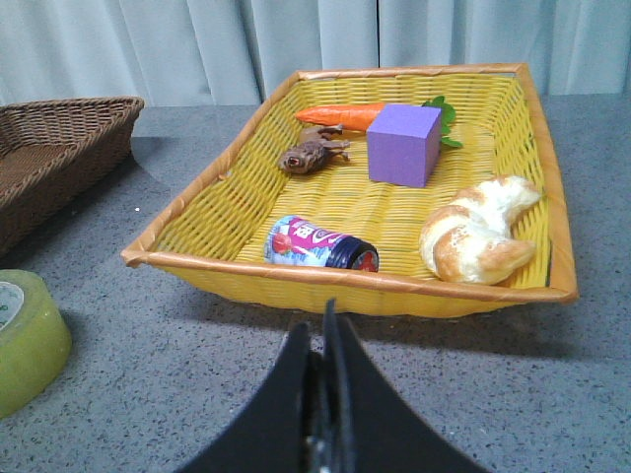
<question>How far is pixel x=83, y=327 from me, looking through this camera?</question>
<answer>In camera coordinates, pixel x=83, y=327 has a depth of 0.382 m.</answer>
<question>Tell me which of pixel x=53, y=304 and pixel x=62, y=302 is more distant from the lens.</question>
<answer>In this photo, of pixel x=53, y=304 and pixel x=62, y=302, the more distant one is pixel x=62, y=302.</answer>
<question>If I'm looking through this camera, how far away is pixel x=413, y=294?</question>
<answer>The distance between the lens and pixel x=413, y=294 is 0.293 m.</answer>
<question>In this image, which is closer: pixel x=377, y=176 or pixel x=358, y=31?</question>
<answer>Pixel x=377, y=176 and pixel x=358, y=31 differ in depth, and the closer of them is pixel x=377, y=176.</answer>
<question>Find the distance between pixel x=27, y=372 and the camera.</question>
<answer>In camera coordinates, pixel x=27, y=372 has a depth of 0.320 m.</answer>
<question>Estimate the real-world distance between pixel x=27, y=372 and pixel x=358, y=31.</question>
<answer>The vector from pixel x=27, y=372 to pixel x=358, y=31 has a length of 0.589 m.</answer>
